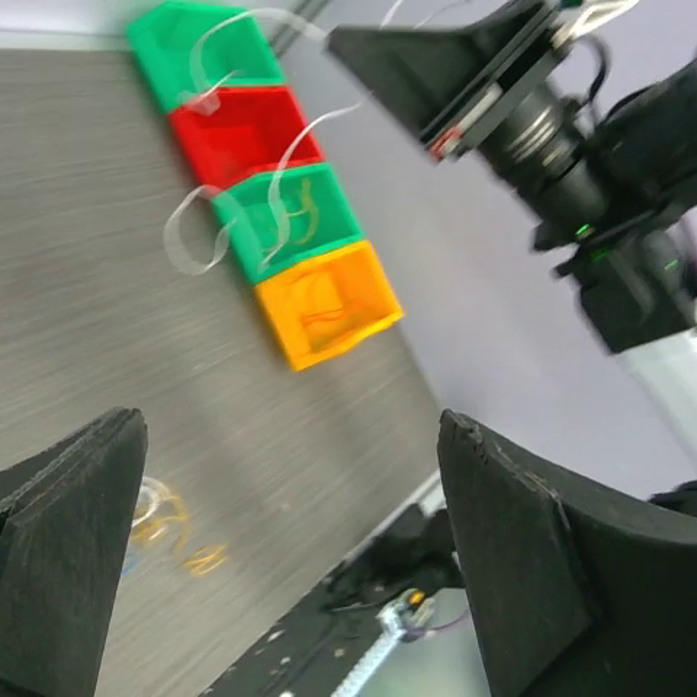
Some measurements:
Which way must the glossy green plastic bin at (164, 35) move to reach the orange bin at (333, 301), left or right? right
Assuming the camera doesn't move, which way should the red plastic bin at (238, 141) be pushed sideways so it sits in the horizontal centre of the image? right
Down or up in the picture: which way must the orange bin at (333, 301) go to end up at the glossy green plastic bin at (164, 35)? up
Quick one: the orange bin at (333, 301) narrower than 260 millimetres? yes
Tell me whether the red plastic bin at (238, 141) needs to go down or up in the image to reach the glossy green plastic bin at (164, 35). up
